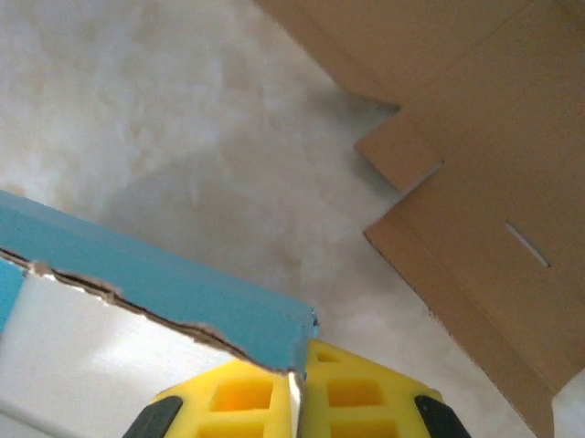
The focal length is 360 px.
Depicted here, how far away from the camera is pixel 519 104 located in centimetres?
25.2

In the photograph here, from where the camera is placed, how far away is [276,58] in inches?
10.76

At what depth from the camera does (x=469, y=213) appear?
0.240 metres

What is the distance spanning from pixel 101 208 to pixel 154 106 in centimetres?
8.6

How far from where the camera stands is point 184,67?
27.6cm

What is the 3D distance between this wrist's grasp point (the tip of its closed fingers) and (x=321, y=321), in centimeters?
14.5

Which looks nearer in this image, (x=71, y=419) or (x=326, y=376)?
(x=326, y=376)

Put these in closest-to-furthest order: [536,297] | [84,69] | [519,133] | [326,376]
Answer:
[326,376] < [536,297] < [519,133] < [84,69]

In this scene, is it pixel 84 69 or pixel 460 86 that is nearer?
pixel 460 86

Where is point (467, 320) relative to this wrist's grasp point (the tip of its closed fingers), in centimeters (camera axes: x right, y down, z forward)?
(10.1, 2.2, 11.4)

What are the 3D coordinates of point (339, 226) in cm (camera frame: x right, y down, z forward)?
(3.2, 0.3, 24.5)

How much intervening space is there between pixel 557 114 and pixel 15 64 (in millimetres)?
412

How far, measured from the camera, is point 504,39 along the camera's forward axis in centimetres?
26.0

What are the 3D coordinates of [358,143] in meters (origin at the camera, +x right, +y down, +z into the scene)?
(0.043, -0.051, 0.233)

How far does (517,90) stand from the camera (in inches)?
10.00

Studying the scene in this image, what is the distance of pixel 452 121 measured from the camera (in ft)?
0.826

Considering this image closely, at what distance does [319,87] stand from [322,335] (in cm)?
17.7

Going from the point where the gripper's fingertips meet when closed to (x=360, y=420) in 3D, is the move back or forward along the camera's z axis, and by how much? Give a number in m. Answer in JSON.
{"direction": "back", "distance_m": 0.035}

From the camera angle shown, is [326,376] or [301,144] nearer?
[326,376]

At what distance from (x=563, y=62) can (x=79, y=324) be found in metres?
0.382

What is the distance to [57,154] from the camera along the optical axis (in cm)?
26.7

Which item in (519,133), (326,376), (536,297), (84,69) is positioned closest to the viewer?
(326,376)

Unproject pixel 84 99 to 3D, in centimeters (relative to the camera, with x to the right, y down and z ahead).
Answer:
(-16.1, -9.5, 27.5)

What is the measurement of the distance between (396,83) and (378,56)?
0.084 feet

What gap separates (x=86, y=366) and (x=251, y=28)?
0.888 feet

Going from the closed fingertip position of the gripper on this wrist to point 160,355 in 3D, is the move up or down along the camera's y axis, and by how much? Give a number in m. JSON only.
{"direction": "down", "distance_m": 0.049}

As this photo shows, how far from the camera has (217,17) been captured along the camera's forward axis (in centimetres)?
28.4
